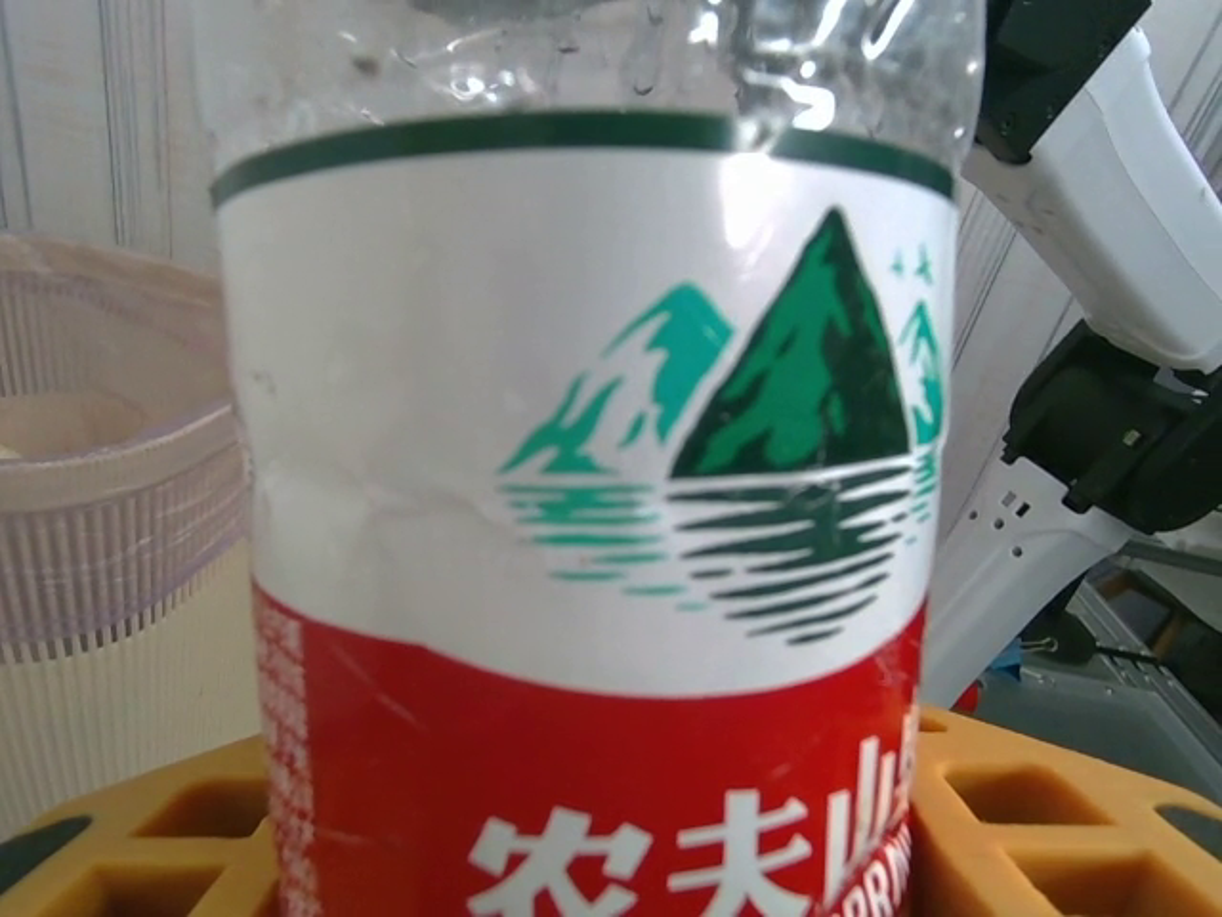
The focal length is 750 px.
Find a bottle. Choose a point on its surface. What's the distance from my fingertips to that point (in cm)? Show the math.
Where the fingertips would meet: pixel (609, 725), depth ≈ 9.4 cm
Bottle: pixel (592, 276), depth ≈ 4.4 cm
Forward = object depth − fingertip depth = 4.4 − 9.4 = -5.0 cm
Right of the fingertips ≈ -0.1 cm
Down from the fingertips ≈ -4.5 cm
Total distance = √(forward² + right² + down²) = √((-5.0)² + (-0.1)² + (-4.5)²) = 6.7 cm
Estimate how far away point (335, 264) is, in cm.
4.6
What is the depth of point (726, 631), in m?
0.047
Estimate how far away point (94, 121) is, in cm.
60.5
